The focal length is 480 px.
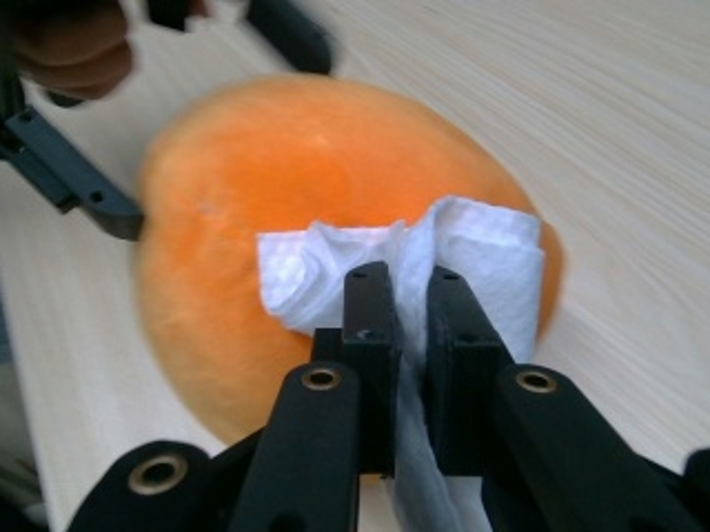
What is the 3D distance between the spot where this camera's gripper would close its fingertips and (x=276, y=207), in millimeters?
36

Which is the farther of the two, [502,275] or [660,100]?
[660,100]

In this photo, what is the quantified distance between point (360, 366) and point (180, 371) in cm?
5.8

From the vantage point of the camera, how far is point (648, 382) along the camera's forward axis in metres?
0.18

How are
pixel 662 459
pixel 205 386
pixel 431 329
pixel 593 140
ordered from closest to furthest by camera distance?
pixel 431 329 → pixel 205 386 → pixel 662 459 → pixel 593 140

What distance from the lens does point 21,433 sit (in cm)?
28.2

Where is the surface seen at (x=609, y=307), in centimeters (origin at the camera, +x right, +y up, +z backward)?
(10.9, -1.8, -20.6)

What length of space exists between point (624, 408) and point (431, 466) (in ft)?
0.44

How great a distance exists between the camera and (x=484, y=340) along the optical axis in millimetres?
73

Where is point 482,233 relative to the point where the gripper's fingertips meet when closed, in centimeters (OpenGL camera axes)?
(2.2, 1.4, -0.1)

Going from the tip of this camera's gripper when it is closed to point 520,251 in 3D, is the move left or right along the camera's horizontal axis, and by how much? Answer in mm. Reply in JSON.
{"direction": "right", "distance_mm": 30}

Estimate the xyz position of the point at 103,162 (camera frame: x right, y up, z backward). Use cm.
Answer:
(-16.0, 6.5, -30.3)

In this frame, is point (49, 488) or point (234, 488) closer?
point (234, 488)

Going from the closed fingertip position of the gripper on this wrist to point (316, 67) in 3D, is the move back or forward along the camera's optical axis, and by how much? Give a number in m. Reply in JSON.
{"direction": "forward", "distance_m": 0.055}

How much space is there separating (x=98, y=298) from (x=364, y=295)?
198 mm

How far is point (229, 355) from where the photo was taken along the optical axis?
0.11 metres

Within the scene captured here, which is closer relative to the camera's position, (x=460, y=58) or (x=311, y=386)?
(x=311, y=386)

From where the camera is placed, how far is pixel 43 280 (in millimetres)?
248

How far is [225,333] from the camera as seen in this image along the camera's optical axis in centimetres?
10.8

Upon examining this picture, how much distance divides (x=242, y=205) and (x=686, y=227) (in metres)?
0.21

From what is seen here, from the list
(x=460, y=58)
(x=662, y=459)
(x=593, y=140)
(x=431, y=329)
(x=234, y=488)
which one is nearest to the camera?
(x=234, y=488)

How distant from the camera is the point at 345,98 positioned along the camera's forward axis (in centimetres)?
14.7

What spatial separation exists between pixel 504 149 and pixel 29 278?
26.5cm

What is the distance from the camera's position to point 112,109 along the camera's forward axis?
33.8cm

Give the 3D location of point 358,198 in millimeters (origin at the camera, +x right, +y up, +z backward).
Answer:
(1, 16, -113)

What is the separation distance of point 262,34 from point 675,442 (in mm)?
207

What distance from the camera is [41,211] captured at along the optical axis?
0.920ft
